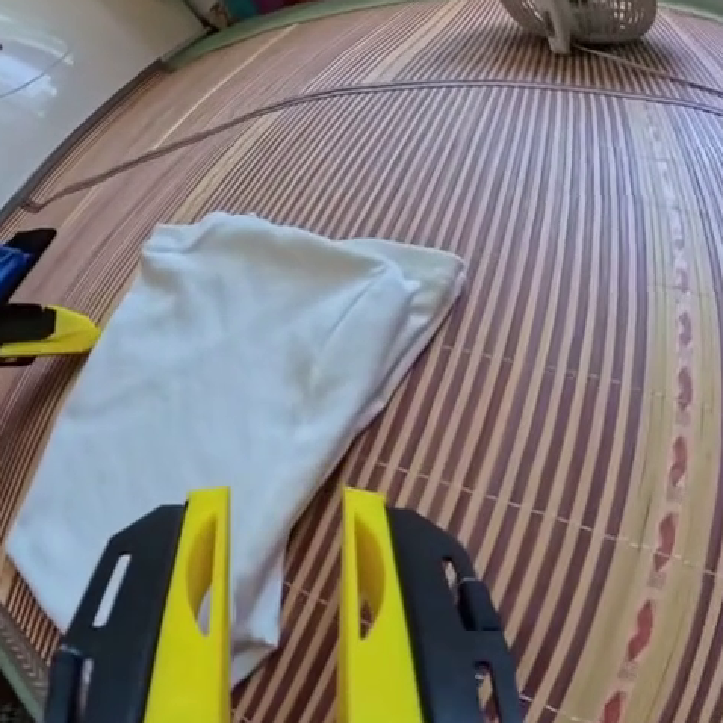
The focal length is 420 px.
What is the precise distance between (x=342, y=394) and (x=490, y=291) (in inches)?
4.62

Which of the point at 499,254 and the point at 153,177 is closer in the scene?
the point at 499,254

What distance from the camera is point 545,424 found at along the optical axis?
202 mm

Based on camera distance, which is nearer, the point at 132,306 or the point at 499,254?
the point at 499,254

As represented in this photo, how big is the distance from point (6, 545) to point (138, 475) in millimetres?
174

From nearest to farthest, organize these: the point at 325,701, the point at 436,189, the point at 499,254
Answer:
the point at 325,701 → the point at 499,254 → the point at 436,189

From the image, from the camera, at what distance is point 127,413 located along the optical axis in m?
0.27

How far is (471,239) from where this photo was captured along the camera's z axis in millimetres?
292

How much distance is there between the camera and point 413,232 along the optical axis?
0.32 meters

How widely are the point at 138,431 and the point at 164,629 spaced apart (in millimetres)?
231

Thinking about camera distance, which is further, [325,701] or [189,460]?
[189,460]

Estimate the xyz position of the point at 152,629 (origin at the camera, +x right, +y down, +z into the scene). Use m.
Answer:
(-0.037, 0.047, 0.059)

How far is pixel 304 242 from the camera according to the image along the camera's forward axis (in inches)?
11.08

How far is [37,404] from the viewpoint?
0.35 meters

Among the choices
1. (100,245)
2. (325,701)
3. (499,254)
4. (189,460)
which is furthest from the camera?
(100,245)

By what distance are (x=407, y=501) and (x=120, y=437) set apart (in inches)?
7.99

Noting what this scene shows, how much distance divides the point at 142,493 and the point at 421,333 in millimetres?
192

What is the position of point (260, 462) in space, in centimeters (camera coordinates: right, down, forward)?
(-5.0, 4.9, 20.5)

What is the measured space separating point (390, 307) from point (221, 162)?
1.316ft

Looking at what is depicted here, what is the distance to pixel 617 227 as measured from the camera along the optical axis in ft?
0.86

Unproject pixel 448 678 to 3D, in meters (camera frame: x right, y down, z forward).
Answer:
(0.018, 0.053, 0.059)

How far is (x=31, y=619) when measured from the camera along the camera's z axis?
21.8 cm

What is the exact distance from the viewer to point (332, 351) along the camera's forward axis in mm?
225
